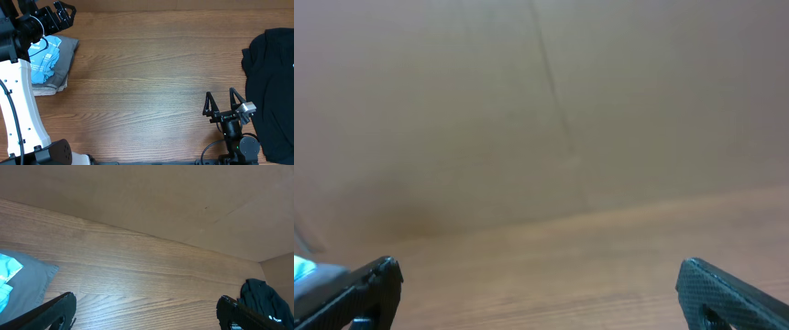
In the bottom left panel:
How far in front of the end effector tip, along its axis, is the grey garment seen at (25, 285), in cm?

17.8

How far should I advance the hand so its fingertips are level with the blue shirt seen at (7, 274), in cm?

17.7

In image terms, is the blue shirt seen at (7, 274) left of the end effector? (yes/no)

yes

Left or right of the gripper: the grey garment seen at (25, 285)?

left

